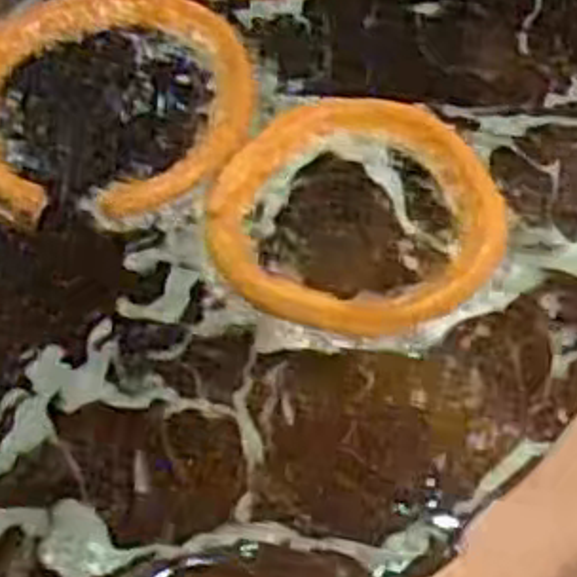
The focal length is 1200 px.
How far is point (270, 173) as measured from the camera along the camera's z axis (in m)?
0.696

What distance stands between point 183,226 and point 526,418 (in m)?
0.216

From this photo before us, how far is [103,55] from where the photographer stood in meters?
0.764

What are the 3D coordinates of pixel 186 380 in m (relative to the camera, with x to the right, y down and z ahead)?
(-0.050, 0.046, 0.610)

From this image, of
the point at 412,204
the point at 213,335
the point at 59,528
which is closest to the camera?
the point at 59,528

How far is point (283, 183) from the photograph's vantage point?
2.272ft

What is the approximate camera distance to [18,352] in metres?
0.618

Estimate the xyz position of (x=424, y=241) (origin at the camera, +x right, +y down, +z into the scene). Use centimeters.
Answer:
(7.6, -2.6, 66.8)

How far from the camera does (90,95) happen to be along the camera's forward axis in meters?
0.740

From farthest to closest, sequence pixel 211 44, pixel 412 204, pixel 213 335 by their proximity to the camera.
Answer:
pixel 211 44 > pixel 412 204 > pixel 213 335

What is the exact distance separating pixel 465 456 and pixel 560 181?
204 mm

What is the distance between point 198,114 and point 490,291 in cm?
21.2

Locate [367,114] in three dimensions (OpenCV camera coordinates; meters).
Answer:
(0.047, -0.105, 0.717)

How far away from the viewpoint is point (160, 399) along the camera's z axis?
1.980 feet

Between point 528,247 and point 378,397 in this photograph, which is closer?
point 378,397

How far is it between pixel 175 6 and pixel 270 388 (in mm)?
306

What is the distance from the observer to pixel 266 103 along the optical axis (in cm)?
73.5

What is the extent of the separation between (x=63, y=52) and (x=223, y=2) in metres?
0.110

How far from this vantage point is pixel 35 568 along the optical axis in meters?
0.547

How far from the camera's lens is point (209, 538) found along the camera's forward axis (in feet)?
1.827

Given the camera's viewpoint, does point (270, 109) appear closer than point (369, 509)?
No

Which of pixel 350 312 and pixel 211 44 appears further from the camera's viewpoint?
pixel 211 44

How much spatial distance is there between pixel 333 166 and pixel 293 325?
0.125m
